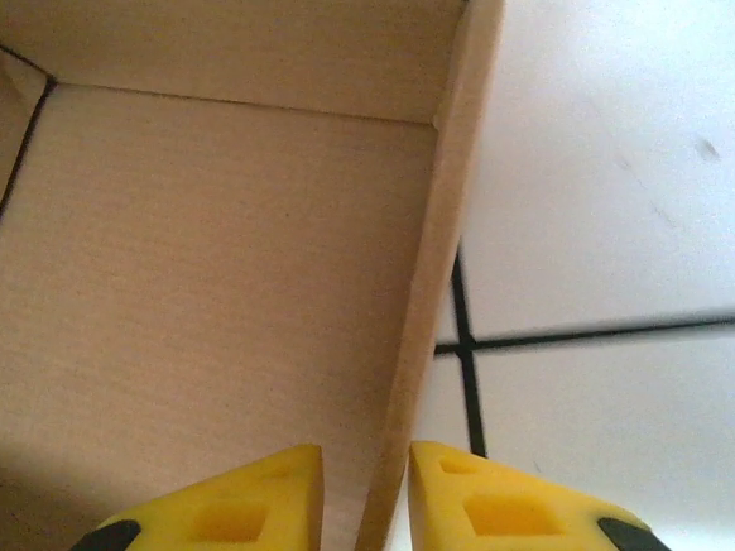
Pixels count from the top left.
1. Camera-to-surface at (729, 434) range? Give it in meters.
0.113 m
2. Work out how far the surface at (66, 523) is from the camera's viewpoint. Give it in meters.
0.137 m
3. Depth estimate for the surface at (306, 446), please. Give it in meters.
0.087 m
